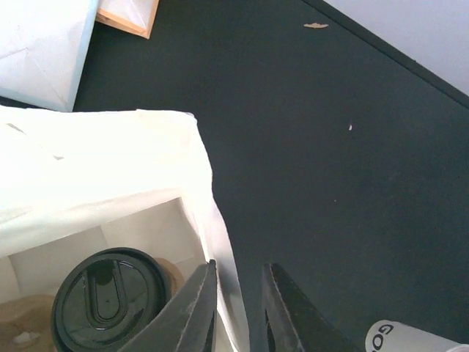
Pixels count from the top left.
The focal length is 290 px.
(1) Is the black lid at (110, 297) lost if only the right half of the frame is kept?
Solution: Yes.
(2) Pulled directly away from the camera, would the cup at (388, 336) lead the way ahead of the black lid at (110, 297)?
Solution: Yes.
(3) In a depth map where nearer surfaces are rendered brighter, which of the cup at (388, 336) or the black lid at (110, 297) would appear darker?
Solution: The cup.
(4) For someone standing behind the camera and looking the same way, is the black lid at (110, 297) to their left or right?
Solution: Left.
